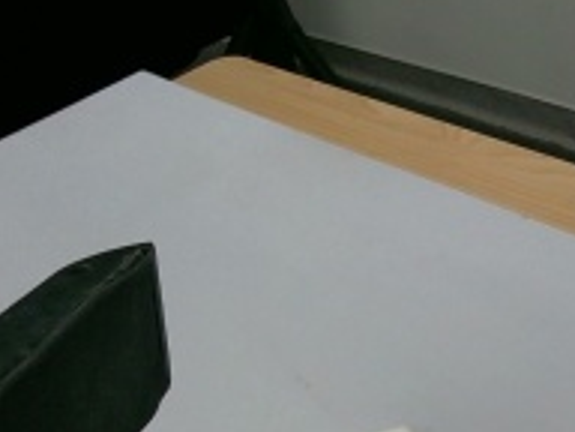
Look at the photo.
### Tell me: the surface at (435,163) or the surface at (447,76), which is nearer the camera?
the surface at (435,163)

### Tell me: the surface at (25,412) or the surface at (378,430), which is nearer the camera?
the surface at (25,412)

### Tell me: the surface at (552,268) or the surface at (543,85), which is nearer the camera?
the surface at (552,268)

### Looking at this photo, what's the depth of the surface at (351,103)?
~22.8 inches

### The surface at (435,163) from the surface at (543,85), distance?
~44.9 inches

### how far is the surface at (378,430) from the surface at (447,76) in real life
~57.9 inches

